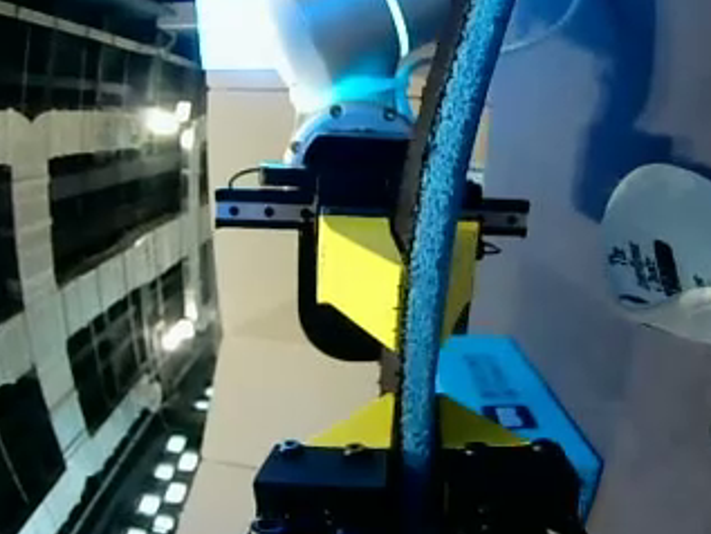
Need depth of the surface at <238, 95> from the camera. 224.7 cm
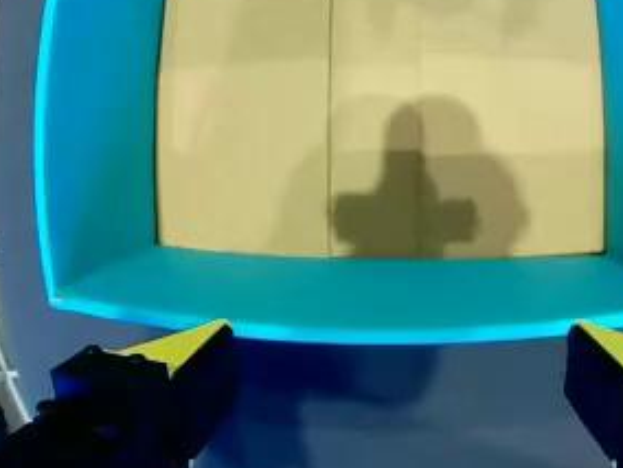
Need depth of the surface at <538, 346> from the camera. 33.7 cm
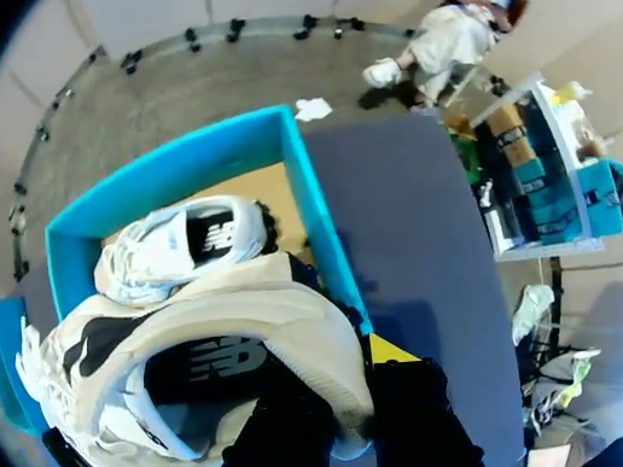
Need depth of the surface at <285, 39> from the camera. 135.0 cm
